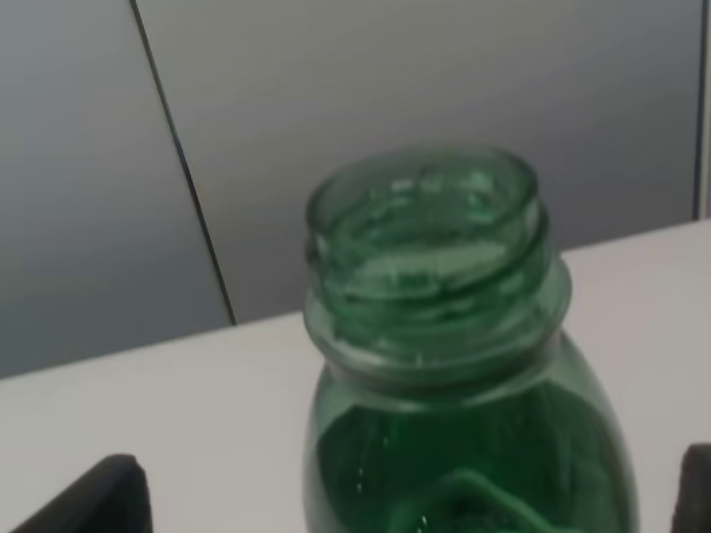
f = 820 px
Taking 20 cm as the threshold, is the point at (72, 57) beyond it from the camera?
[1] No
[2] Yes
=> [2]
i need the depth for the bottle near (435, 361)
[1] 6.8 cm
[2] 42.1 cm
[3] 12.4 cm
[4] 22.9 cm
=> [3]
Is the point at (125, 18) less than 30 cm away from where the picture was taken?
[1] No
[2] Yes
=> [1]
Which is closer: the point at (226, 413), the point at (159, 179)?
[1] the point at (226, 413)
[2] the point at (159, 179)
=> [1]
